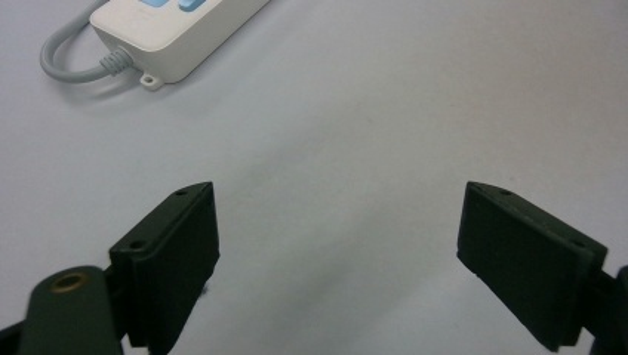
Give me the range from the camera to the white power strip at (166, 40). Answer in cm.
19.8 centimeters
